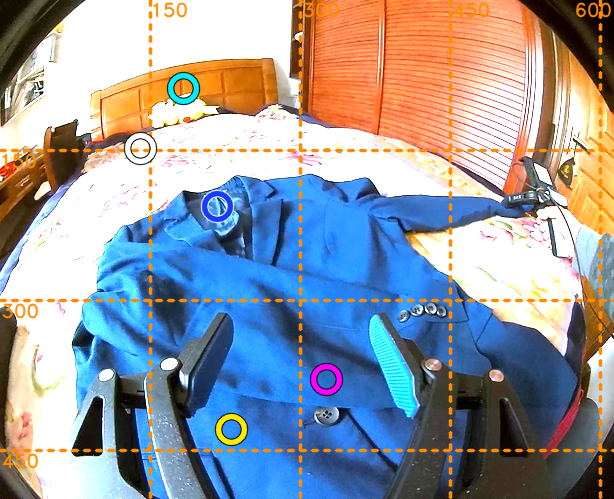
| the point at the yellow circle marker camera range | 129 mm |
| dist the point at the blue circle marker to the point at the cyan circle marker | 1464 mm |
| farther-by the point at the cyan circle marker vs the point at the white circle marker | 217 mm |
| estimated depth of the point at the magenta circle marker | 167 mm |
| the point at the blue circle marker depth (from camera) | 405 mm |
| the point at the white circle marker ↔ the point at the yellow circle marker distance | 1347 mm |
